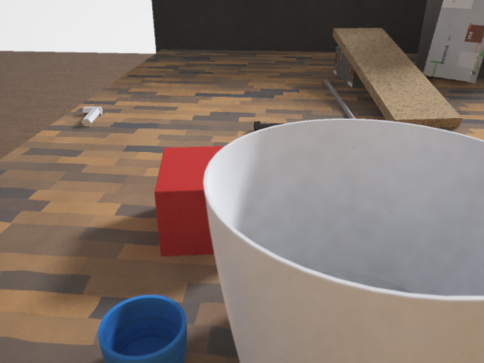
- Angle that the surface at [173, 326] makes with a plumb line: 6°
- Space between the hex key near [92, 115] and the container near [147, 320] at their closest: 28.8 cm
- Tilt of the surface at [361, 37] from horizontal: 14°
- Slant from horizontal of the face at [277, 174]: 83°
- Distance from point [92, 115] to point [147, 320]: 30.3 cm
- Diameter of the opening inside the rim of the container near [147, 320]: 2.9 cm
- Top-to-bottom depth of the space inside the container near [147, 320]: 2.0 cm
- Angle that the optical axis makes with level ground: 27°
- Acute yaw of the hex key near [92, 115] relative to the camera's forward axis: 2°
